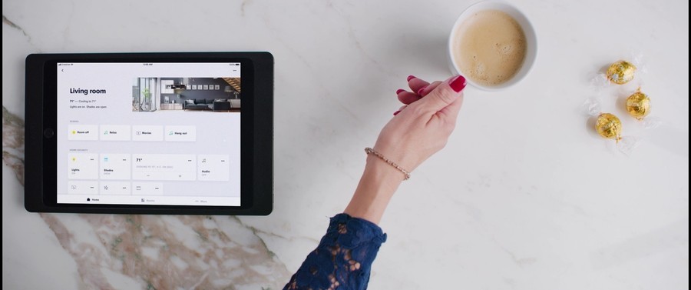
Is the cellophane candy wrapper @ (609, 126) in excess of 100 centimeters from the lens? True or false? false
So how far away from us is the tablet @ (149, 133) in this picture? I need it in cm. 53.1
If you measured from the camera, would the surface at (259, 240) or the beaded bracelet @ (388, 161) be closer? beaded bracelet @ (388, 161)
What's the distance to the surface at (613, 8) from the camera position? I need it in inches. 21.3
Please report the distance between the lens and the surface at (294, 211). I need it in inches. 21.7
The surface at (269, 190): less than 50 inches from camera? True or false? true
